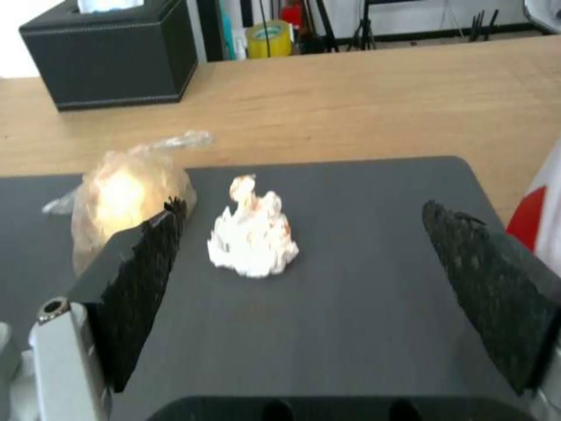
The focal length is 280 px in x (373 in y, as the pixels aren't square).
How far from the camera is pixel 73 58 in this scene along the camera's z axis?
412mm

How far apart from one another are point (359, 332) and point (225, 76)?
1.294 feet

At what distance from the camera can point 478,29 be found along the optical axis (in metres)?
2.492

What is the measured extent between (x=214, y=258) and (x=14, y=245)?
0.211m

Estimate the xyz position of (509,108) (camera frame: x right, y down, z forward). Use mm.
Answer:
(309, -104, 382)

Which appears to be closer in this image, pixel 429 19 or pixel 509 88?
pixel 509 88

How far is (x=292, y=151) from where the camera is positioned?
13.60 inches

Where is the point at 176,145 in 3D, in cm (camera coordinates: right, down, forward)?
(-10.7, -5.0, 29.0)

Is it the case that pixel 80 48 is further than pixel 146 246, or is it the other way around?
pixel 80 48

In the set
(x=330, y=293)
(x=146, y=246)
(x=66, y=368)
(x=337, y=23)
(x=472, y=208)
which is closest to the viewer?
(x=66, y=368)

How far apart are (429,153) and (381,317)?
0.188 metres

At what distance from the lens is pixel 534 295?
73 mm

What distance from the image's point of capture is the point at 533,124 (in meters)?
0.359

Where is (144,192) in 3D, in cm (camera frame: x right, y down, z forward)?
(-11.5, -1.1, 23.7)

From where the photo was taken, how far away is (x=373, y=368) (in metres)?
0.195

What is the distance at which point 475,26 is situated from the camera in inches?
97.91

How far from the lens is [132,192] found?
23.5cm

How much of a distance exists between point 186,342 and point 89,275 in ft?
0.487

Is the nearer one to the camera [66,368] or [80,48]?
[66,368]

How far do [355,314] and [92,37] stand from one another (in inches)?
17.32

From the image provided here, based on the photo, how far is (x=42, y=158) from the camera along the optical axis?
373 mm

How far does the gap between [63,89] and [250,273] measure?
1.361ft

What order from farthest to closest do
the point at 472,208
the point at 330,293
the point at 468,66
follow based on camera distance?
the point at 468,66 → the point at 472,208 → the point at 330,293
